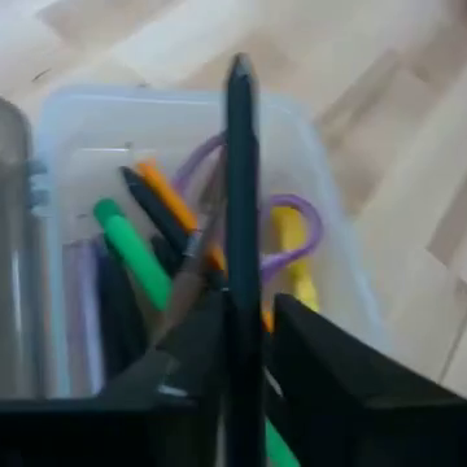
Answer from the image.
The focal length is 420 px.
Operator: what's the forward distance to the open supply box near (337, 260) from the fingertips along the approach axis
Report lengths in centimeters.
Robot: 11.6 centimeters
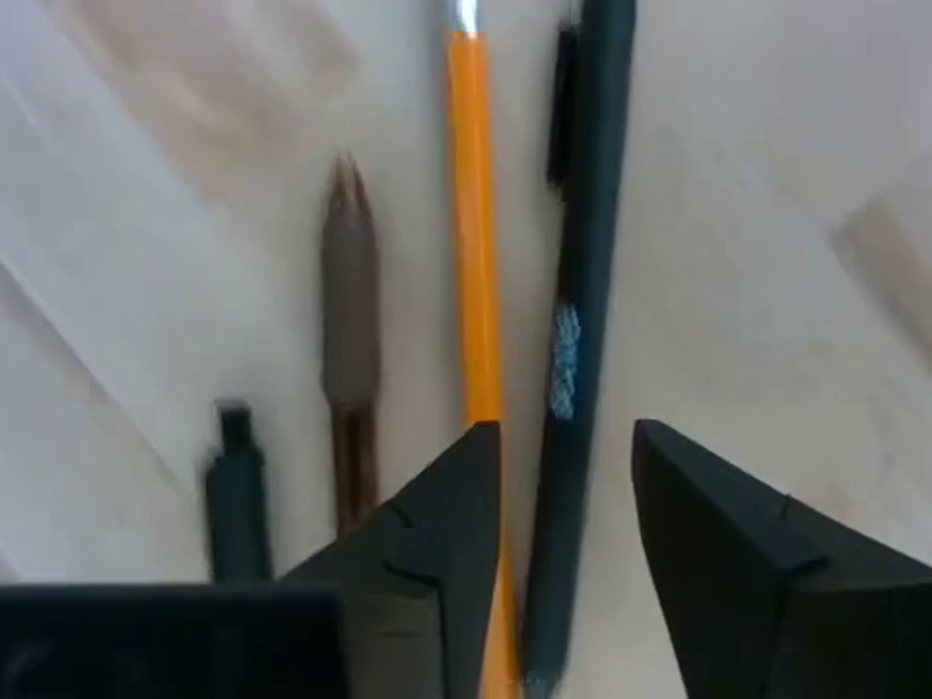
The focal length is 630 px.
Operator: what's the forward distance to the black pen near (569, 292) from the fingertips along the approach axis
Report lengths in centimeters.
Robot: 1.7 centimeters
